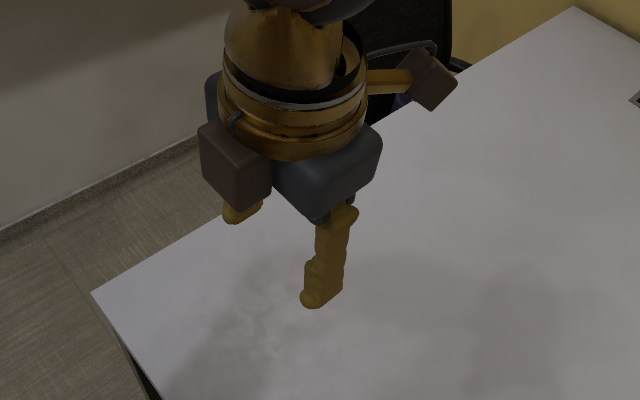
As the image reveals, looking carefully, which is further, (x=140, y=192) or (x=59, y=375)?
(x=140, y=192)

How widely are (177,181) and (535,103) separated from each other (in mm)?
1144

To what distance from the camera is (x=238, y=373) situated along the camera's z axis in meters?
0.588

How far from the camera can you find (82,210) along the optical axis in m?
1.568

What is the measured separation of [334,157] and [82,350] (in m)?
1.319

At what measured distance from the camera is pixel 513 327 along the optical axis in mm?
668

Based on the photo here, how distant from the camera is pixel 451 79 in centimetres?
27.0

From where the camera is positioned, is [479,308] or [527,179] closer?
[479,308]

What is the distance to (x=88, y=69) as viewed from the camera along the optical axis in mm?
1283

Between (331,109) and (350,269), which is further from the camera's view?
(350,269)

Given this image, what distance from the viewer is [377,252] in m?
0.713

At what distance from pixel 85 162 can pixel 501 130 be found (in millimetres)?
1152

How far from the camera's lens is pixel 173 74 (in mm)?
1488

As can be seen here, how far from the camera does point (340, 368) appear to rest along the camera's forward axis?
60.6 cm

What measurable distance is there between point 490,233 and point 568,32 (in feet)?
2.078

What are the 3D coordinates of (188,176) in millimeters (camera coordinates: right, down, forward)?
(-439, -78, 1704)

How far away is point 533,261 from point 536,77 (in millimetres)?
447

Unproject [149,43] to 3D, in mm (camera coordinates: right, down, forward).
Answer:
(-454, -416, 1358)

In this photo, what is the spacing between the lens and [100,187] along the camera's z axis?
1.575 metres

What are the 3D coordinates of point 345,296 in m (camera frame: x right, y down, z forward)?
(0.033, 0.126, 0.665)

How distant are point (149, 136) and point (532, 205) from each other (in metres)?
1.184

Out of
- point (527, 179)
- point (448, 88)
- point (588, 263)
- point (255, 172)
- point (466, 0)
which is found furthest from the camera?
point (466, 0)

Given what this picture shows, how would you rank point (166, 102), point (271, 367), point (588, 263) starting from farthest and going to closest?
point (166, 102) > point (588, 263) > point (271, 367)
